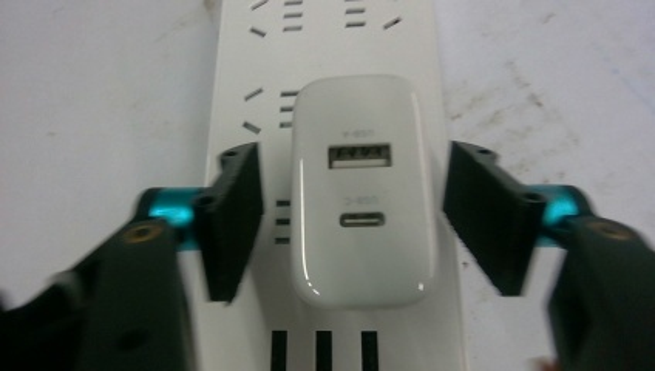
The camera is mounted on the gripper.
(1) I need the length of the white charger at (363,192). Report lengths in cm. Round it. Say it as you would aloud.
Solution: Seven centimetres.
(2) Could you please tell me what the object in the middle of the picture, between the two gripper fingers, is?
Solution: A white USB charger
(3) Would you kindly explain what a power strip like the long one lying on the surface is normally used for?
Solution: It is normally used to supply mains power to several plugged-in devices at once.
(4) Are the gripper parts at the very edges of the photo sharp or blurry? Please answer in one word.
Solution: Blurry
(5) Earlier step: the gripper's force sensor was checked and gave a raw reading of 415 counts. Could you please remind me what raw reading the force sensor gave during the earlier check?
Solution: 415 counts
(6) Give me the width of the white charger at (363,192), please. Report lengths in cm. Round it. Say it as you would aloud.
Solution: Four centimetres.
